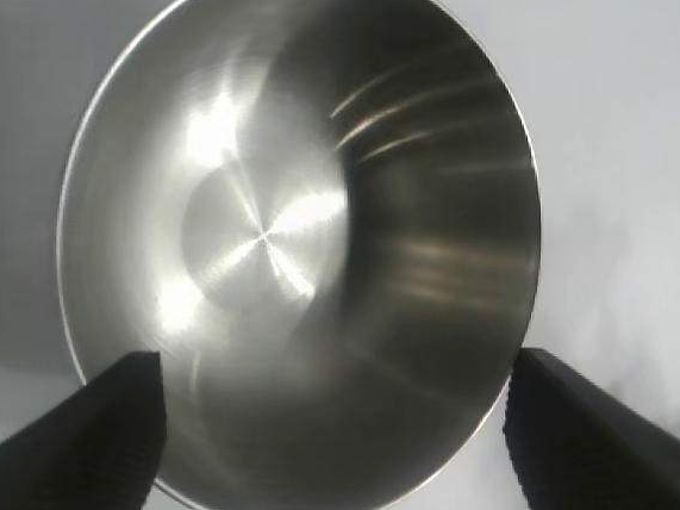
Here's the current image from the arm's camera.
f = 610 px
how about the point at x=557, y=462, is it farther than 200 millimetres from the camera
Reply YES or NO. NO
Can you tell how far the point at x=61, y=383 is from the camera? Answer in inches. Approximately 10.6 inches
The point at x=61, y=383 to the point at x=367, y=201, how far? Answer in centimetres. Approximately 16.3 centimetres
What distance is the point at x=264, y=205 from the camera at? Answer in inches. Approximately 11.5 inches
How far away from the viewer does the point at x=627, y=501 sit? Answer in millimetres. Approximately 79 millimetres
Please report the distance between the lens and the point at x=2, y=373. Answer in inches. Approximately 10.1 inches
